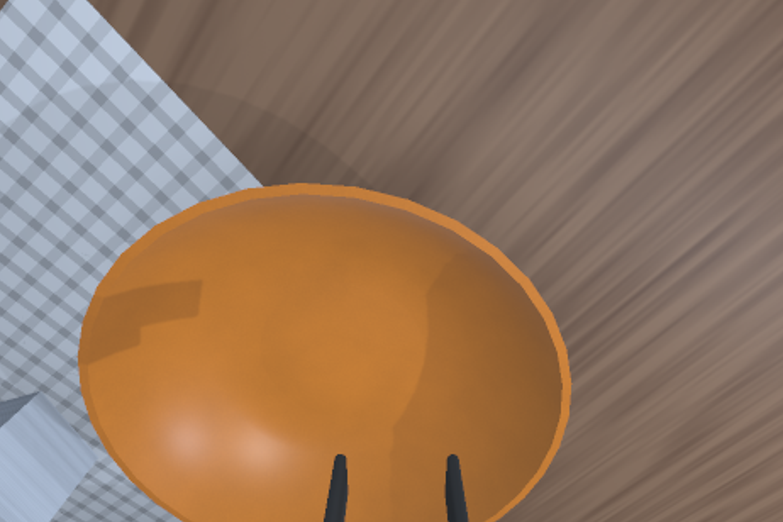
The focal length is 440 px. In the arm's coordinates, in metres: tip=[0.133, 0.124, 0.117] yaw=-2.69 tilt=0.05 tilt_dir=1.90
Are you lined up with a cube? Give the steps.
Cube: pixel (21, 470)
Spot straight below the gripper: (398, 331)
Gap right in the picture ≈ -0.157 m
Gap up in the picture ≈ -0.055 m
Picture right, in the arm's axes = (cos(yaw), sin(yaw)) = (cos(-2.69), sin(-2.69)) = (-0.900, -0.436)
Picture up, in the arm's axes = (-sin(yaw), cos(yaw)) = (0.436, -0.900)
Move = gap right * picture right + gap up * picture up = -0.157 * (-0.900, -0.436) + (-0.055) * (0.436, -0.900) = (0.117, 0.118) m
Target = tip + move = (0.133, 0.124) + (0.117, 0.118) = (0.250, 0.242) m
Length of the move = sqrt(0.117^2 + 0.118^2) = 0.166 m
Lined up (within 0.02 m)? 0.166 >= 0.02, so no
